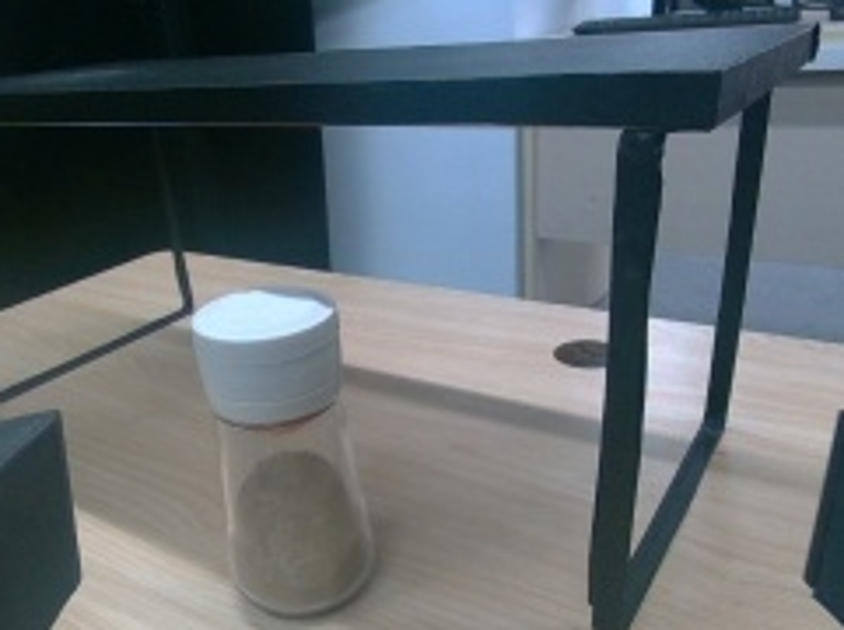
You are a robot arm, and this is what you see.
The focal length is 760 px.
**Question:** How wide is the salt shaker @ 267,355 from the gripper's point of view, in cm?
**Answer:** I'd say 6.0cm.

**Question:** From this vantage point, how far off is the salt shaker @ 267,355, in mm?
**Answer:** About 323mm from the camera.

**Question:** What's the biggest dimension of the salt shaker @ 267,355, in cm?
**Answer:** I'd guess 16.7cm.

